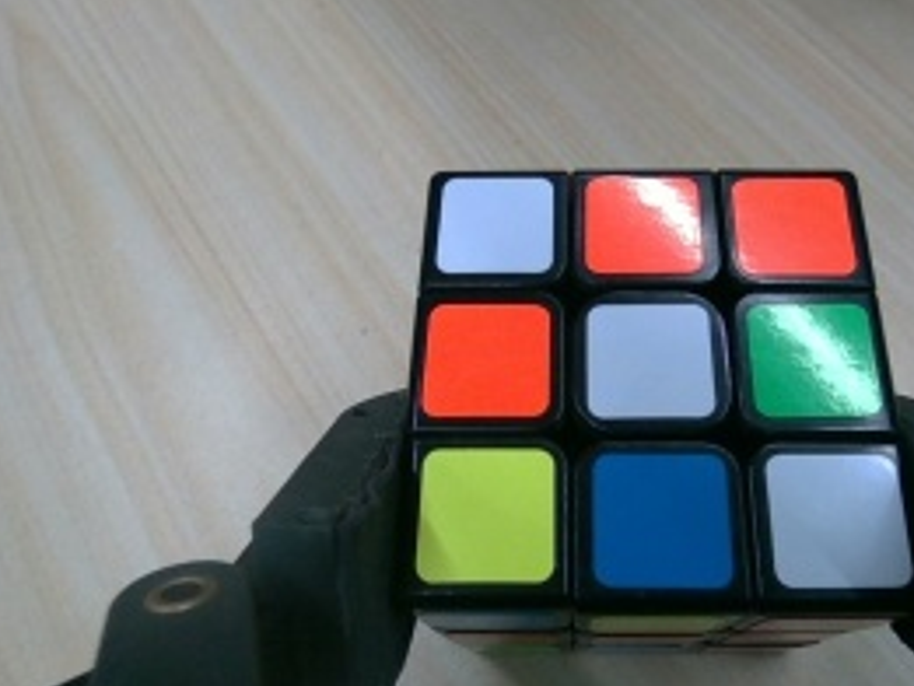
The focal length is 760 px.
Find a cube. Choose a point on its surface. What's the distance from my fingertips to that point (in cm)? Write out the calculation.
Where the fingertips would meet: at (633, 435), depth ≈ 11.2 cm
Cube: at (660, 400), depth ≈ 8.2 cm
Forward = object depth - fingertip depth = 8.2 - 11.2 = -3.0 cm
Right of the fingertips ≈ 0.1 cm
Down from the fingertips ≈ -0.6 cm
Straight-line distance = √(forward² + right² + down²) = √((-3.0)² + 0.1² + (-0.6)²) = 3.1 cm
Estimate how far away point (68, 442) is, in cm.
14.5
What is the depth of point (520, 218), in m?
0.09
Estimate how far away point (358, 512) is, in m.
0.07
